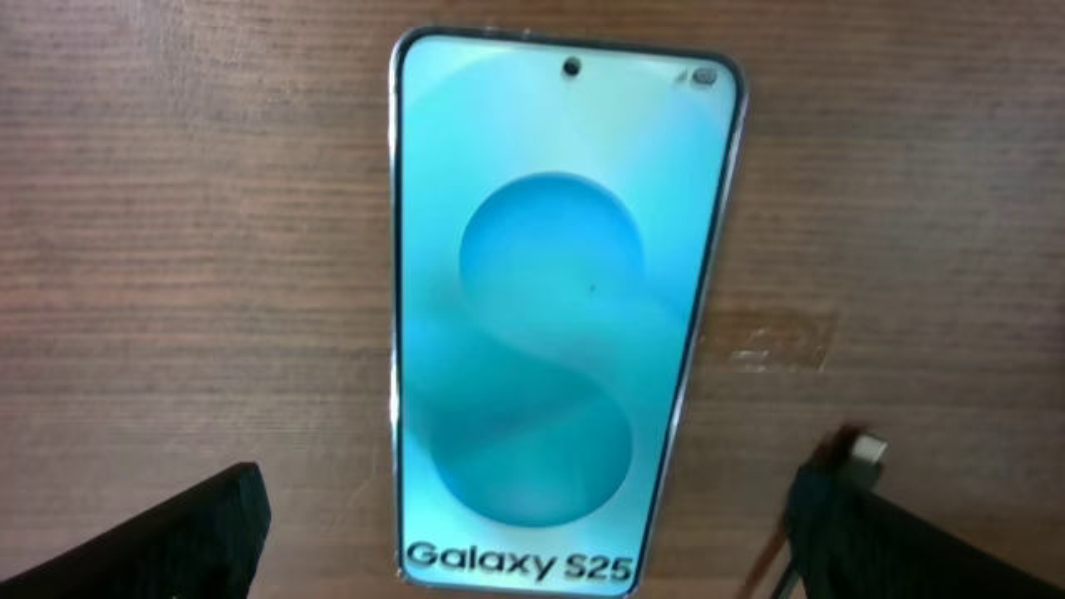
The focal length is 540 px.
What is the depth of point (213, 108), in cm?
11.5
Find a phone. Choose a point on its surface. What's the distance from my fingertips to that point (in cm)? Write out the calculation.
Where the fingertips would meet: pixel (528, 492), depth ~ 9.5 cm
Phone: pixel (563, 140), depth ~ 11.0 cm
Ahead = object depth - fingertip depth = 11.0 - 9.5 = 1.5 cm
Right of the fingertips ~ 0.7 cm
Down from the fingertips ~ -6.6 cm
Total distance = sqrt(ahead**2 + right**2 + down**2) = sqrt(1.5**2 + 0.7**2 + (-6.6)**2) = 6.8 cm
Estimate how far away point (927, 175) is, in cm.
12.3
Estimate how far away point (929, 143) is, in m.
0.12
